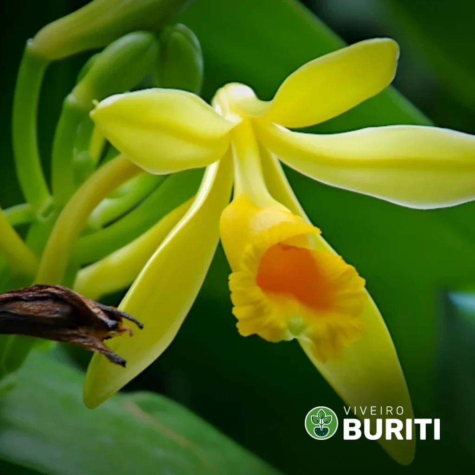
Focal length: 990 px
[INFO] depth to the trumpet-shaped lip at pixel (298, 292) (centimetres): 19.7
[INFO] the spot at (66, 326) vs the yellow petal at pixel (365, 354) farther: yellow petal at pixel (365, 354)
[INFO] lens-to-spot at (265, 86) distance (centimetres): 25.6
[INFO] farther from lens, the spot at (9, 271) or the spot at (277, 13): spot at (277, 13)
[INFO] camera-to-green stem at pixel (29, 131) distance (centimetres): 21.7
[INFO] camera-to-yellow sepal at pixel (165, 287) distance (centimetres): 19.9
